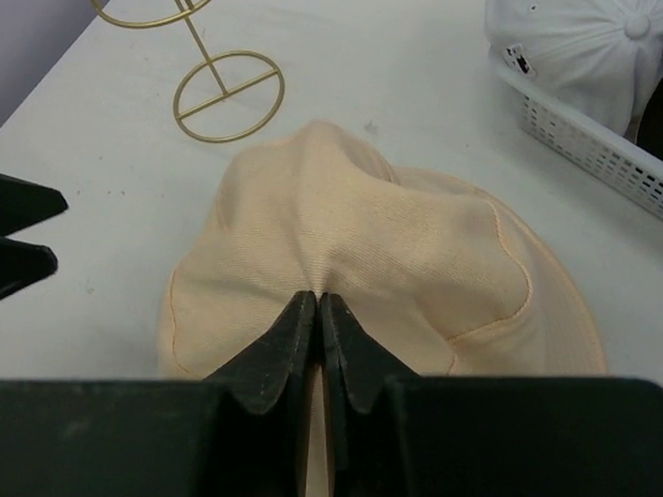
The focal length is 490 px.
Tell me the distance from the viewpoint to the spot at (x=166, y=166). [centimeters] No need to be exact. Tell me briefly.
The camera sees the spot at (x=166, y=166) at a depth of 58 centimeters.

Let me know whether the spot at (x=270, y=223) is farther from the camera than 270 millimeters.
No.

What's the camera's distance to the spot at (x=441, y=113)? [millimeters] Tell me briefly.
The estimated depth of the spot at (x=441, y=113) from the camera is 549 millimeters.

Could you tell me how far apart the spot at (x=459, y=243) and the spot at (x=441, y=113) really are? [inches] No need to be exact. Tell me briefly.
The estimated distance from the spot at (x=441, y=113) to the spot at (x=459, y=243) is 16 inches.

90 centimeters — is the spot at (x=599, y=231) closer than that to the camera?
Yes.

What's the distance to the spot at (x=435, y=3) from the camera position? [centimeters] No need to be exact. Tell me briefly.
The depth of the spot at (x=435, y=3) is 62 centimeters.

